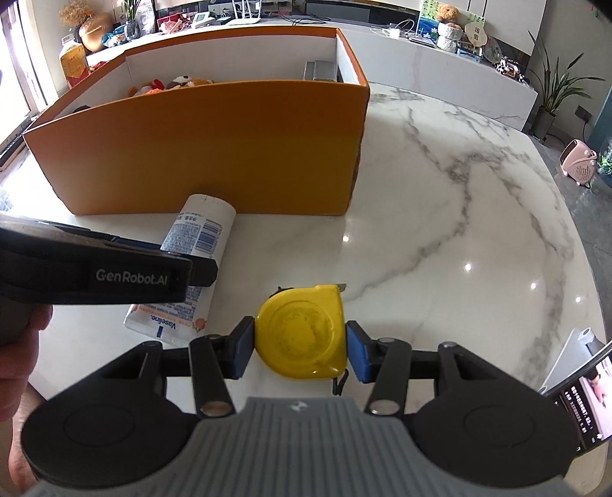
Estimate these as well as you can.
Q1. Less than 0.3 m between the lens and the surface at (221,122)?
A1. yes

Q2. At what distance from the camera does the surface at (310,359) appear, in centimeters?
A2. about 12 cm

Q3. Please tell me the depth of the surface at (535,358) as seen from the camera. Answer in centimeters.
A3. about 17 cm

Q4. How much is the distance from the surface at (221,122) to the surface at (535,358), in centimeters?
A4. about 29 cm

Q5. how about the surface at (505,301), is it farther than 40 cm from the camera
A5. no

